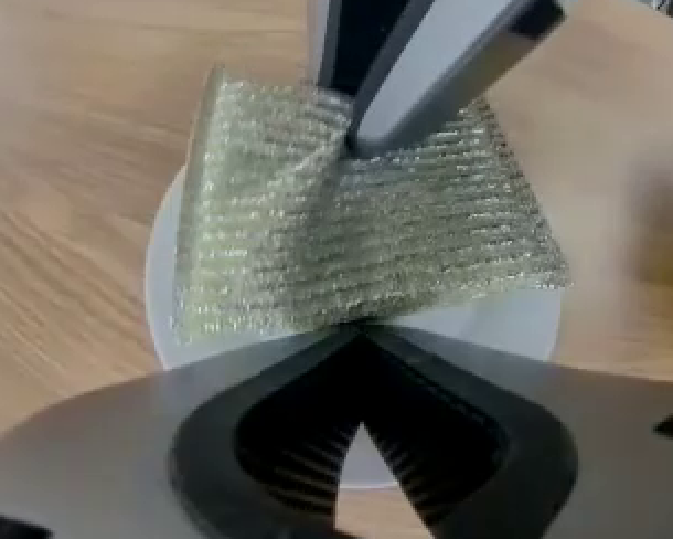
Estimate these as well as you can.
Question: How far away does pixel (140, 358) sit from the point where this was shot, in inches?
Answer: That's 5.0 in.

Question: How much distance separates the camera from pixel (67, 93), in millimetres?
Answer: About 151 mm.

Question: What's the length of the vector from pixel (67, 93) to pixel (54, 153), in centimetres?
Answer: Just about 4.4 cm.

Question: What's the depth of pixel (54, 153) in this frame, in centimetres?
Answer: Around 14.1 cm.

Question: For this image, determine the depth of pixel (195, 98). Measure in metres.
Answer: 0.153 m, roughly.

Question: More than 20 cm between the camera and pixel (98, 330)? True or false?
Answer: false

